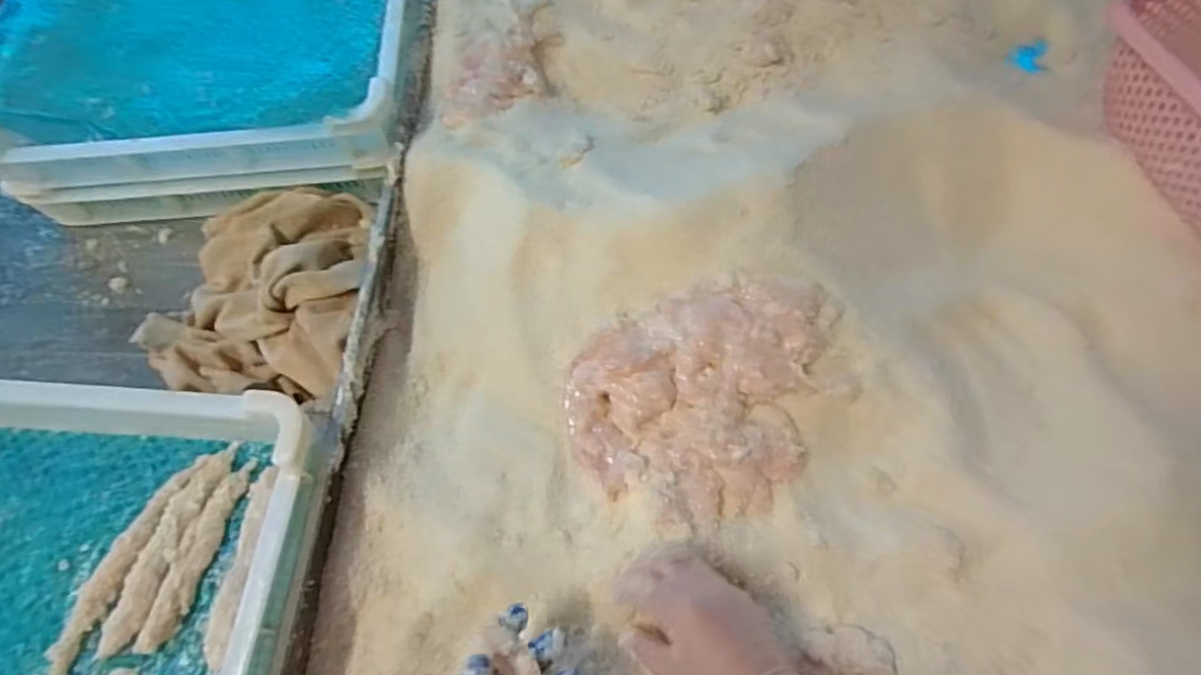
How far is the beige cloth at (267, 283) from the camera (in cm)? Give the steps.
Endpoints: (134, 332), (350, 332)
True size ≈ 18.7 cm
Size in the image = 350 − 134 = 216 px
Focal length ≈ 700 px
Depth = focal length × true size / size in the image = 700 × 18.7 / 216 = 60.6 cm
